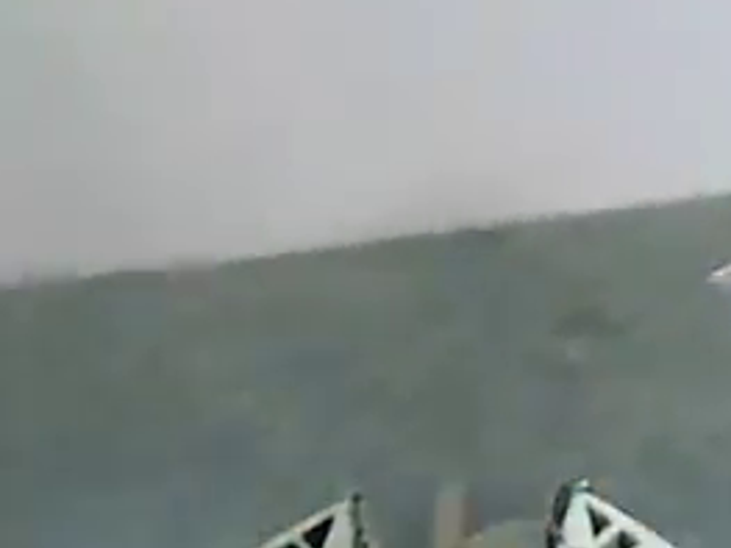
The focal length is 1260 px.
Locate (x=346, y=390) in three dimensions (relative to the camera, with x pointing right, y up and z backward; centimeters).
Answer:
(-0.7, -4.5, -48.2)

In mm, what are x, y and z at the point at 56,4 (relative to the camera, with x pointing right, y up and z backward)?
(-118, 103, -494)

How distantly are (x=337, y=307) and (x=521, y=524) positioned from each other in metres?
0.130

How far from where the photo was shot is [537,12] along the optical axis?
19.50 inches

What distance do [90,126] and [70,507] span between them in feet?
0.541

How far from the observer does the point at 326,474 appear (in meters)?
0.452

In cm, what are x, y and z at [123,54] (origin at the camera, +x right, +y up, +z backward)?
(-9.5, 8.6, -50.8)

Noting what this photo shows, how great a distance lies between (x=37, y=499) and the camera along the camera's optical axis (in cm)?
45.3

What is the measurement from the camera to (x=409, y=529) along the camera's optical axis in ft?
1.415

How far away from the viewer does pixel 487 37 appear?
1.645 feet

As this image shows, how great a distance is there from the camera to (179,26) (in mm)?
499

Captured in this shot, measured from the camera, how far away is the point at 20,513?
0.449m

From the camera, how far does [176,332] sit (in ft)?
1.675

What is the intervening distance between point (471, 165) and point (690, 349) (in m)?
0.124

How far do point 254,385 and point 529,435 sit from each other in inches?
4.27

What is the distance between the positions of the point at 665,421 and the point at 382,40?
7.24 inches

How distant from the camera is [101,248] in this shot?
1.877 ft

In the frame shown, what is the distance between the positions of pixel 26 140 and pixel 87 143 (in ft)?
0.082
